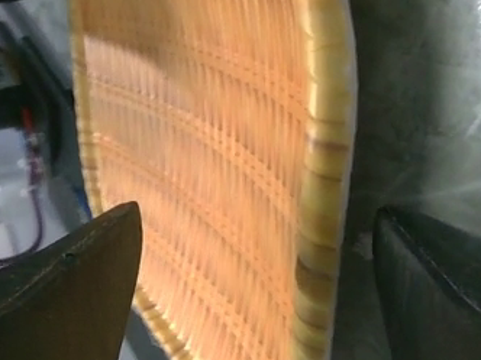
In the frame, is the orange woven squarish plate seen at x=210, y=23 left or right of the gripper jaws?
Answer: Left
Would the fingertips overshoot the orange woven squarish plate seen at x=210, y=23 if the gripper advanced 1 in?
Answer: Nope
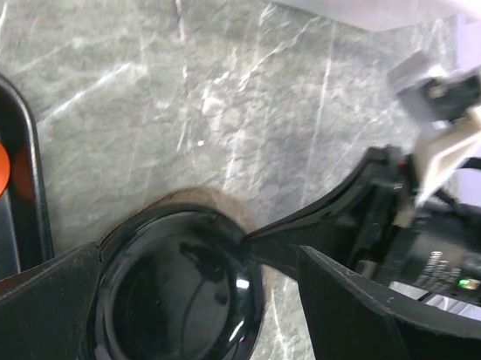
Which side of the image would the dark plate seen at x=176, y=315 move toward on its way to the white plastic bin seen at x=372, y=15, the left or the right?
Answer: Right
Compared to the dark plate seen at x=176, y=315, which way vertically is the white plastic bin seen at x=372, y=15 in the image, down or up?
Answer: Up
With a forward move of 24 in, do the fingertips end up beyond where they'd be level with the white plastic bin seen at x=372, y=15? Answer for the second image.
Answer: Yep
